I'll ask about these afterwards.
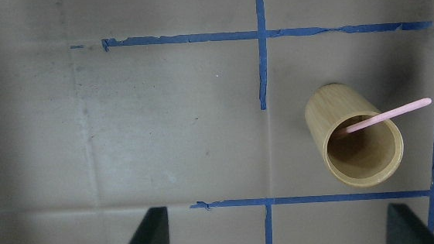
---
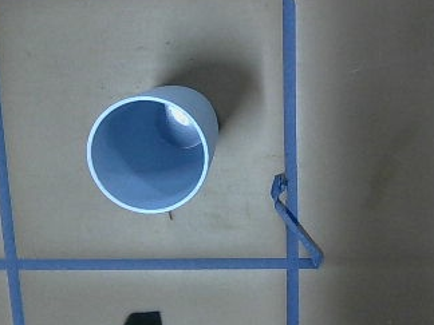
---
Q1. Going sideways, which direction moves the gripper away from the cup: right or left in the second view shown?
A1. Right.

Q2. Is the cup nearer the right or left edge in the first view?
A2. Right.

